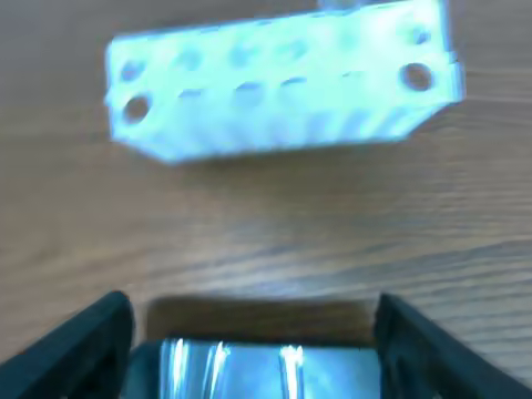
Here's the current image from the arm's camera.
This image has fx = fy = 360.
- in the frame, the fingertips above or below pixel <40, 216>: below
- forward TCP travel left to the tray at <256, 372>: 4 in
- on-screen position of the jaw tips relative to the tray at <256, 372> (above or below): above
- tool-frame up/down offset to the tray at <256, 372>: down: 6 in
